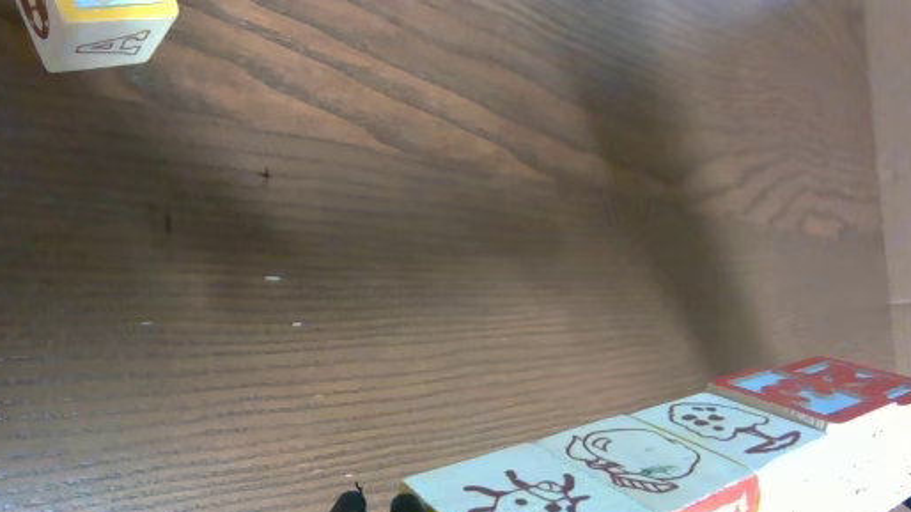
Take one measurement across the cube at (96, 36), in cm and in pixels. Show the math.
Actual span: about 3.4 cm
Opposite edges: (31, 36), (163, 36)
Span in the image = 163 - 31 = 132 px
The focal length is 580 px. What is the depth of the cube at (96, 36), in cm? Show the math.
Depth = focal length * actual span / span in the image = 580 * 3.4 / 132 = 14.9 cm
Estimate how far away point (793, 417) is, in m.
0.13
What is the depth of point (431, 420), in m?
0.24
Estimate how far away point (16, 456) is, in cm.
14.9
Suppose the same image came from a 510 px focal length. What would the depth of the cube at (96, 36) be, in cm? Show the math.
Depth = focal length * actual span / span in the image = 510 * 3.4 / 132 = 13.1 cm
